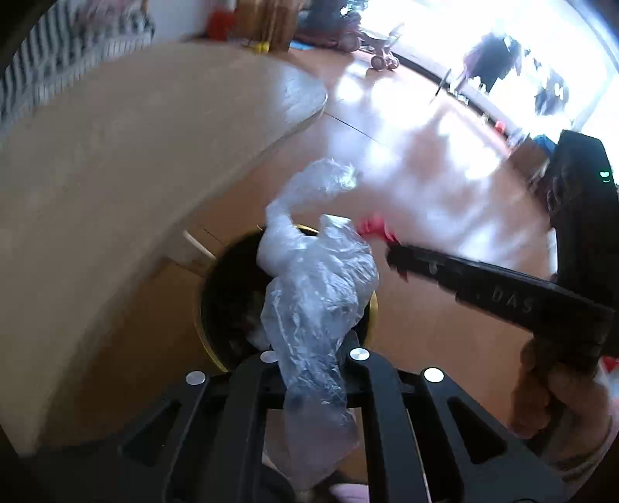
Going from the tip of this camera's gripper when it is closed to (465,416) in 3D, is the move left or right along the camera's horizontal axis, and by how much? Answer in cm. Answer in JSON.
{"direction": "right", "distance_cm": 4.6}

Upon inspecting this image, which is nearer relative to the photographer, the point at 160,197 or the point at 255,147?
the point at 160,197

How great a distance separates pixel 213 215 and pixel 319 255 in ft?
1.993

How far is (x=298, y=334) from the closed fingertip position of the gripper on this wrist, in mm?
47

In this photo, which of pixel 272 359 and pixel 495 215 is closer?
pixel 272 359

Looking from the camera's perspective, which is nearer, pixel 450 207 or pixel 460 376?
pixel 460 376

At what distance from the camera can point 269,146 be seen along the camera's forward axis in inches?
6.89

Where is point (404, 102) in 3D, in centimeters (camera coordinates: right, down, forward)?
(69.0, -108.5, 139.4)

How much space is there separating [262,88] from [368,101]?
1.314 meters

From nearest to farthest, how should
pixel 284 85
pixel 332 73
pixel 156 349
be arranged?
1. pixel 284 85
2. pixel 156 349
3. pixel 332 73

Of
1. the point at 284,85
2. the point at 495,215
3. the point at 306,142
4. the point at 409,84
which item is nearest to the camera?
the point at 284,85

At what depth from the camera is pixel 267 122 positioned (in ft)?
0.615

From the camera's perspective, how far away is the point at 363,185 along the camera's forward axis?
32.87 inches

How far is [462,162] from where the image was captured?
1192 millimetres

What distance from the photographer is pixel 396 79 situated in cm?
165.6

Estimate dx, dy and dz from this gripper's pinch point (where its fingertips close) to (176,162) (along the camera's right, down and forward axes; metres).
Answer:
(-0.098, -0.100, 0.017)

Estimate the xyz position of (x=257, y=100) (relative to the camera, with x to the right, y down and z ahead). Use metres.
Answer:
(-0.054, -0.154, 0.203)

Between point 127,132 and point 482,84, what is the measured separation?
10.396 feet

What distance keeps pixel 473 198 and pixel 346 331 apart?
1.312 meters

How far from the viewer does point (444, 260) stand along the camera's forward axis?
136 mm

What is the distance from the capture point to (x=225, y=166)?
0.509 feet

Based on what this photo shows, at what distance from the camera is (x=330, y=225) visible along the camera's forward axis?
12.7 centimetres

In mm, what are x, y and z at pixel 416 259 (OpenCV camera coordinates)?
(73, 6, 153)

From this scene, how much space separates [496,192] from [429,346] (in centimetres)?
125.7

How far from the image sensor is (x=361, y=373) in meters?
0.075

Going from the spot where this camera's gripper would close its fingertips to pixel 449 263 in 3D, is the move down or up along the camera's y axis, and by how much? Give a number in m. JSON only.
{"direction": "up", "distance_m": 0.027}

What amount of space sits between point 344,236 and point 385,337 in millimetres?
547
